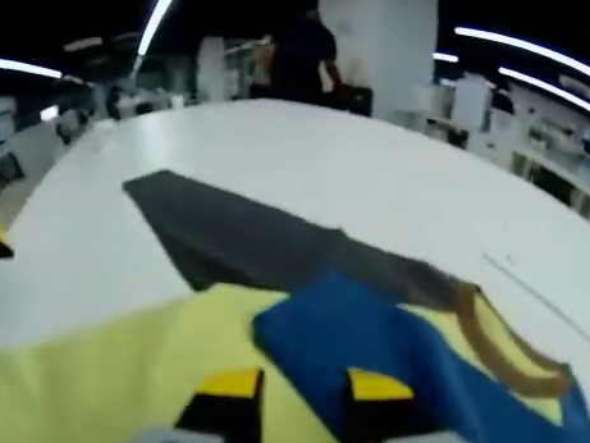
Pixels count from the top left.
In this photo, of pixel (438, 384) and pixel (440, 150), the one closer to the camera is pixel (438, 384).
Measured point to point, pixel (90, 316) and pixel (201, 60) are 567.2 cm apart.
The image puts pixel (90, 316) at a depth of 15.1 cm.
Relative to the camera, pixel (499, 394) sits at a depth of 10.6 cm.
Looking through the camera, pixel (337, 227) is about 27.9 cm away.
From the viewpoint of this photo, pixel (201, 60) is 443.4 cm away.
